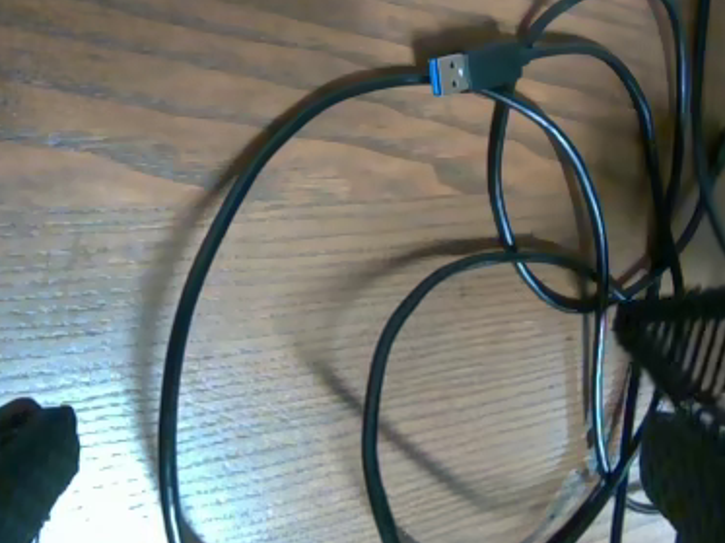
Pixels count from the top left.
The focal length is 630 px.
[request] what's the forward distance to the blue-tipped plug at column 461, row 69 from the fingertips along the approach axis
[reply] About 14.7 centimeters.
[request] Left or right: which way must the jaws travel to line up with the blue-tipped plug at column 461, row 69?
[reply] Right.
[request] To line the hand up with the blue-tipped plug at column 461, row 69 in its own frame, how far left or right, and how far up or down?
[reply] 3.4 centimeters to the right, then 2.1 centimeters up.
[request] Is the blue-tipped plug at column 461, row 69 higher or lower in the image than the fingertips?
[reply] Higher.
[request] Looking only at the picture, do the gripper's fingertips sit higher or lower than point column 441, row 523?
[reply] Higher.
